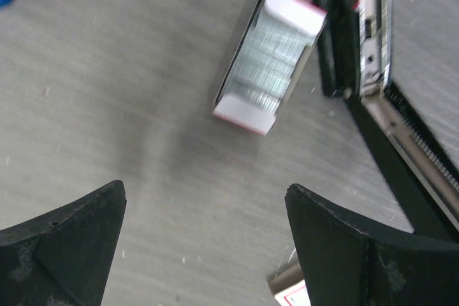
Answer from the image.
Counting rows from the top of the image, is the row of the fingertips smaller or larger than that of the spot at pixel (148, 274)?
smaller
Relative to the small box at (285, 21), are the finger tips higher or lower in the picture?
lower
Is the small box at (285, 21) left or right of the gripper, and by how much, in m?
right: 0.044 m
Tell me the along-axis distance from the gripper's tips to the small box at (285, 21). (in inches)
2.7 in
